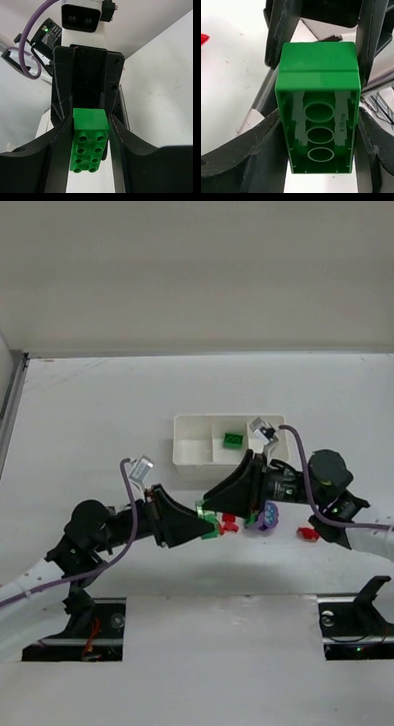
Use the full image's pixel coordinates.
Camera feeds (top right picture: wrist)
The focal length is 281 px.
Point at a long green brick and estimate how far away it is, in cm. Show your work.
Position in the image: (319, 113)
Opposite edges: (278, 107), (358, 107)
Span in the image = 358 − 278 = 80 px
Physical span ≈ 3.2 cm
Depth = focal length × physical span ÷ span in the image = 281 × 3.2 ÷ 80 = 11.2 cm
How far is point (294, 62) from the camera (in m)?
0.11
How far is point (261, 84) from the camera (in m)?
0.50
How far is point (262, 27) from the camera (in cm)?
59.6
